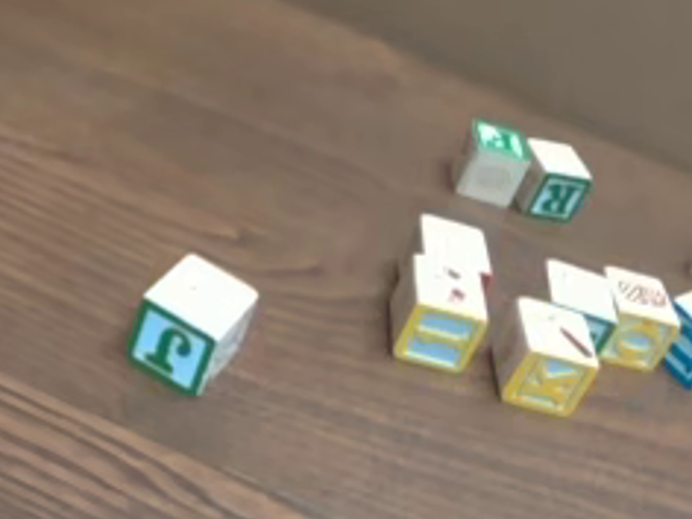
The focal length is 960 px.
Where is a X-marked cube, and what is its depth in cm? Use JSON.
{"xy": [435, 306], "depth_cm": 36.0}
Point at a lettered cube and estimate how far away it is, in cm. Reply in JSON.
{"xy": [546, 362], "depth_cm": 36.4}
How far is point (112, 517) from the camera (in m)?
0.27
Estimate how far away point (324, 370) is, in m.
0.35
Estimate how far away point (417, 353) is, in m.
0.37
